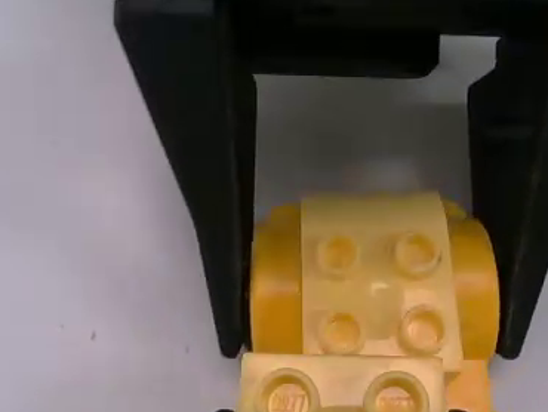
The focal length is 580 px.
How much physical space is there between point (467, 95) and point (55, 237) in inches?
5.30

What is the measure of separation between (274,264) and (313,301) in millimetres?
14

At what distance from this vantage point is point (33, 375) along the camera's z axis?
0.514 feet

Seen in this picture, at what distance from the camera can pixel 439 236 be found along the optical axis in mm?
121

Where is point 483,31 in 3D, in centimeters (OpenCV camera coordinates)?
(4.6, -3.8, 12.4)

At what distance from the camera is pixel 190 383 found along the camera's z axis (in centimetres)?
15.2

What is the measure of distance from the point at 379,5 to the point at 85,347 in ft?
0.377

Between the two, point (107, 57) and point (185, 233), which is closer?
point (185, 233)

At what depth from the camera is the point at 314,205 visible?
0.425 ft

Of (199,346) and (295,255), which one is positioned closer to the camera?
(295,255)

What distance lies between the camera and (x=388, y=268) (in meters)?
0.118

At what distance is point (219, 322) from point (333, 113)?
0.273 ft

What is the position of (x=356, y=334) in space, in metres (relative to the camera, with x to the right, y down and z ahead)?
(0.016, 0.025, 0.113)

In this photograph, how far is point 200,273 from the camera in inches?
6.52

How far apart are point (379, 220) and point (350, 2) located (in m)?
0.044

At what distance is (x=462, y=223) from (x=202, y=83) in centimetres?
6.7

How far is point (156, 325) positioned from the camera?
16.0cm

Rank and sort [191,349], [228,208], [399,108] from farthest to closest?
[399,108] → [191,349] → [228,208]

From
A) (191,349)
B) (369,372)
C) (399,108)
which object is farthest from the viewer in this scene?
(399,108)

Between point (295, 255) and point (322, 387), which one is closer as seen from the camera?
point (322, 387)

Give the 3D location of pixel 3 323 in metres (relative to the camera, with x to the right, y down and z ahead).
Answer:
(-0.074, 0.032, 0.164)

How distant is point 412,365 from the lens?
0.088 meters

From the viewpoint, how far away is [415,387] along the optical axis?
85mm
